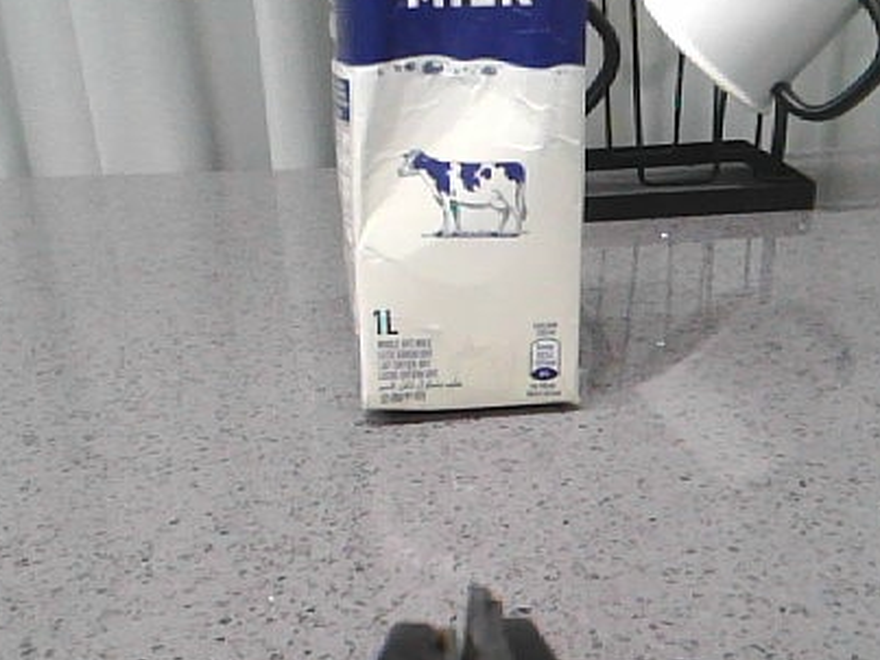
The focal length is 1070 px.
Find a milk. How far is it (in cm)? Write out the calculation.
Position in the image: (459, 60)
Endpoints: (341, 189), (581, 189)
Size in pixels = 581 - 341 = 240 px
Actual size ≈ 7.3 cm
Depth = focal length * actual size / size in pixels = 1070 * 7.3 / 240 = 32.5 cm
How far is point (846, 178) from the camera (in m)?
0.654
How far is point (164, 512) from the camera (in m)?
0.312
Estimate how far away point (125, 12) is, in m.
0.704
